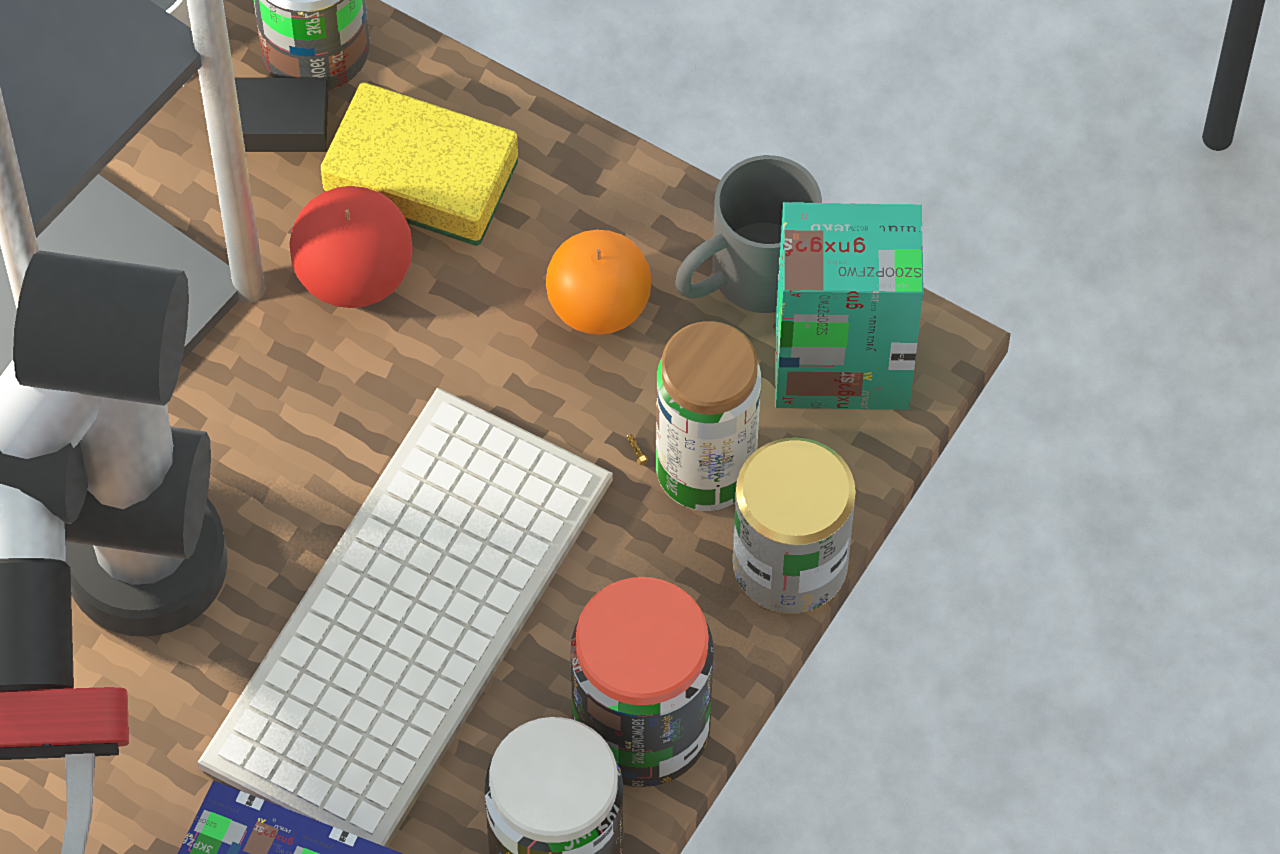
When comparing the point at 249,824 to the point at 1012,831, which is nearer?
the point at 249,824

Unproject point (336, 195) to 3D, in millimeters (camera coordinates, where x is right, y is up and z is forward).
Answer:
(-197, 151, 2919)

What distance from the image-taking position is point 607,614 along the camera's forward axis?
2.707 m

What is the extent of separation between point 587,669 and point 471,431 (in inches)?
10.37

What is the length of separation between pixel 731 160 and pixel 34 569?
1.534 m

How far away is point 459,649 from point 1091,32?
1.513m

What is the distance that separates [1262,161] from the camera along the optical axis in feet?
13.415

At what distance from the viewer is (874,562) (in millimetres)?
3903

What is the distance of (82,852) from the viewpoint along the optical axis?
265.4 cm

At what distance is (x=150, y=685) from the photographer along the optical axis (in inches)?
111.63

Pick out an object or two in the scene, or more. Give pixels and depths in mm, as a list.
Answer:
- box [283, 113]: 2999 mm

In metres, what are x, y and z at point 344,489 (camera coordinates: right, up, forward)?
(-0.191, -0.040, 2.899)

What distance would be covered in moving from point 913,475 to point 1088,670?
991 millimetres

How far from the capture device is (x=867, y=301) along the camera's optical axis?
2.796 metres

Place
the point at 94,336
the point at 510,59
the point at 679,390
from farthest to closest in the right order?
the point at 510,59, the point at 679,390, the point at 94,336

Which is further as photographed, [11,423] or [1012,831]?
[1012,831]

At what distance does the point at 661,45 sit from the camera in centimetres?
414.4

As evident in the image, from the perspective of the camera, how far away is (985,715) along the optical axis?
3838 mm
